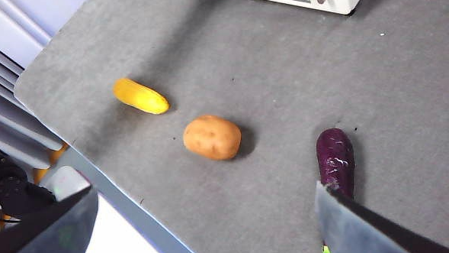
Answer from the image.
The lateral shift required before the jaws line up with the eggplant is 0.15m right.
The potato lies roughly 0.34m from the fingertips.
Along the tool axis, the eggplant sits beyond the tool tip by 0.24m.
